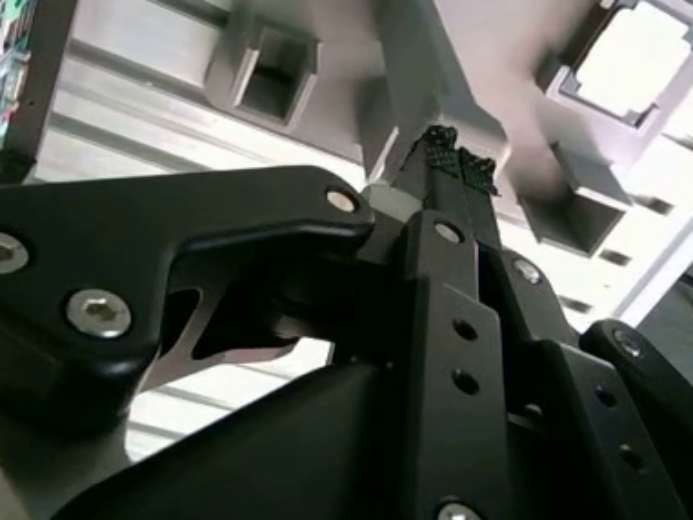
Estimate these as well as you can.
Please identify which of the surface at (608,210) and the surface at (317,271) is nearest the camera. Format: JSON Answer: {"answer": "surface at (317,271)"}
Which one is less deep in the scene, the surface at (668,95) or the surface at (641,466)? Format: JSON Answer: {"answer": "surface at (641,466)"}
How far off is the surface at (193,80) from the surface at (668,95) (cm)? Format: JSON Answer: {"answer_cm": 23.0}
How far does the camera sit from the surface at (513,126) (cm)? Format: JSON Answer: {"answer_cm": 35.4}
